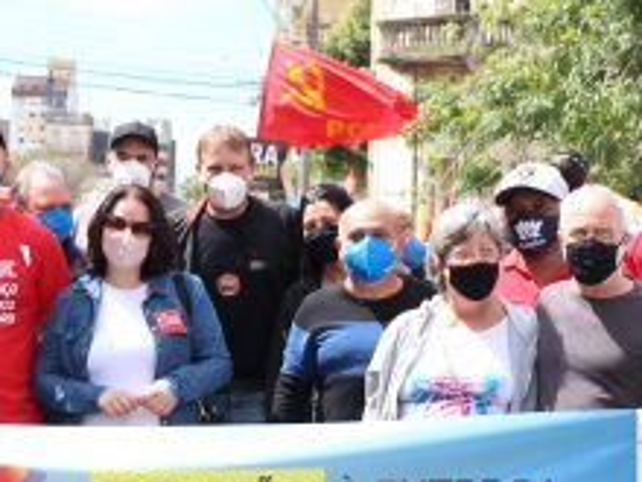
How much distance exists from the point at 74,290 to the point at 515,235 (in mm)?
1609

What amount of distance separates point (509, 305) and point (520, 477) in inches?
23.9

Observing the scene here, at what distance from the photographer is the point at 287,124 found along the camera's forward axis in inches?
484

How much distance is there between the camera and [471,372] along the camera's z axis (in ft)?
18.9

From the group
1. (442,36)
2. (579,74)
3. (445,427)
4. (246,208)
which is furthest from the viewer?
(442,36)

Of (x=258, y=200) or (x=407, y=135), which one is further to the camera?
(x=407, y=135)

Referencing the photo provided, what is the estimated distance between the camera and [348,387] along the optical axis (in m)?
6.37

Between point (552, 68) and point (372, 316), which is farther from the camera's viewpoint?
point (552, 68)

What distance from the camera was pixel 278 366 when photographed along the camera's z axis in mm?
6887

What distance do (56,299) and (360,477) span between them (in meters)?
1.41

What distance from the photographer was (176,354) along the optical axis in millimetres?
6317

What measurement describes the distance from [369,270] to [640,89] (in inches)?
455

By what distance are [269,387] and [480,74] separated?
12967 mm

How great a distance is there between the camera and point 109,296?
20.8ft

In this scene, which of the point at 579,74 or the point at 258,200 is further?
the point at 579,74

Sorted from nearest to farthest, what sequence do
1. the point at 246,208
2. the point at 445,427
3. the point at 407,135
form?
the point at 445,427
the point at 246,208
the point at 407,135

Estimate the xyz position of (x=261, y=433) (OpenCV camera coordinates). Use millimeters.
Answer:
(-200, 642, 5771)

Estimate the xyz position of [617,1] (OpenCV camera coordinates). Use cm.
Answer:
(283, -229, 1700)

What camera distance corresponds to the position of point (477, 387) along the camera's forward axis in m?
5.73

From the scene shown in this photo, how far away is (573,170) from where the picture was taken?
29.2 ft

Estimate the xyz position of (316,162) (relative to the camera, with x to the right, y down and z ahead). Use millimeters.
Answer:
(-186, -2922, 64742)

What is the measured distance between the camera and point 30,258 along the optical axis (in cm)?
637

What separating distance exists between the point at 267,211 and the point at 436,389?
172cm
